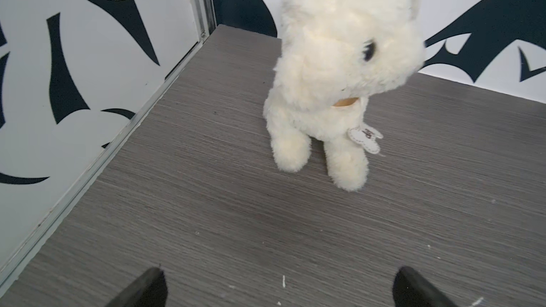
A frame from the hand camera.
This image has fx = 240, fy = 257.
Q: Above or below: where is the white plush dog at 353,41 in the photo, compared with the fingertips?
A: above
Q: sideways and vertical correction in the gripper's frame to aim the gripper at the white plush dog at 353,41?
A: 5.1 cm right, then 7.4 cm up
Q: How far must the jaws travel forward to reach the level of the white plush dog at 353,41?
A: 10.6 cm
